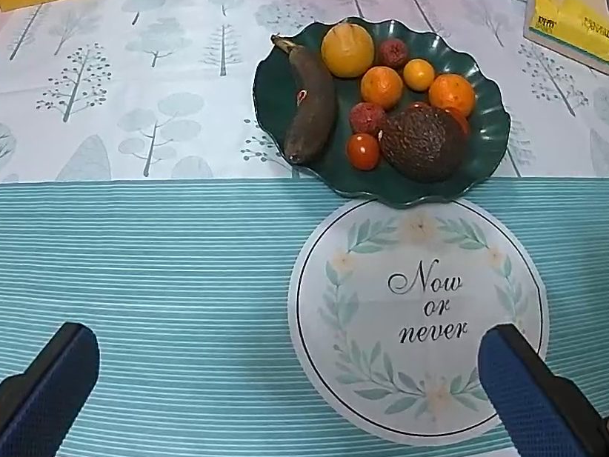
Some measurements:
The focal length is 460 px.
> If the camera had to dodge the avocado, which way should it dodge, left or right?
left
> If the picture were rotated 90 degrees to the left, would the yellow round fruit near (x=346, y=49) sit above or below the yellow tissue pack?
below
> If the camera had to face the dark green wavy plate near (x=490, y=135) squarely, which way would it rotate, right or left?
right
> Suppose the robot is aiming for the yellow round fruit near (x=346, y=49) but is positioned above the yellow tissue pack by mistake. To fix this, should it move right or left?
left
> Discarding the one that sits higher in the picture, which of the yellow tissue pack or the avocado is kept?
the avocado
